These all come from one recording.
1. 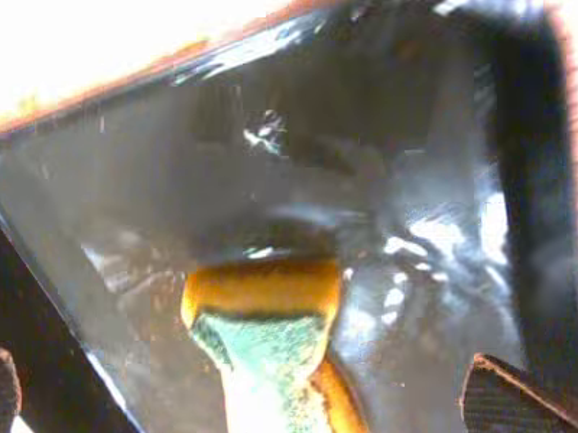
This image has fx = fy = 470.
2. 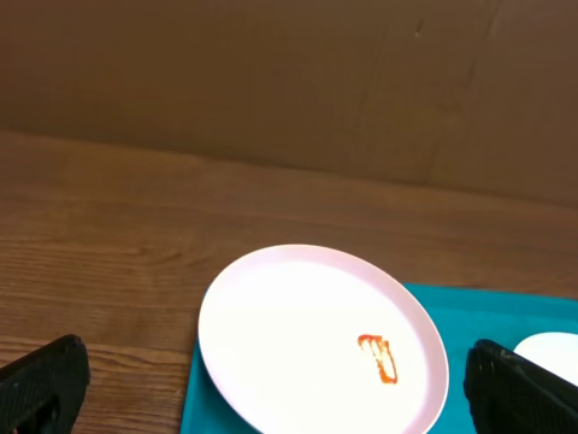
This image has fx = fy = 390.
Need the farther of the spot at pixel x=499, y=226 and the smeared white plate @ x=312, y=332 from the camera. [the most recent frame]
I'd go with the spot at pixel x=499, y=226.
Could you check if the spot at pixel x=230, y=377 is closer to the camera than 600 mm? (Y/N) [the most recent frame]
Y.
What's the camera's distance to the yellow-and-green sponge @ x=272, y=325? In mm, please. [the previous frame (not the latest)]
Somewhere near 149 mm.
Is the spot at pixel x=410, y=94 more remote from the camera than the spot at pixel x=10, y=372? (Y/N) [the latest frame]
Y.
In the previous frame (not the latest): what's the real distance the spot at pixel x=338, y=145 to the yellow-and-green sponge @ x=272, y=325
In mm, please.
Somewhere around 60 mm.
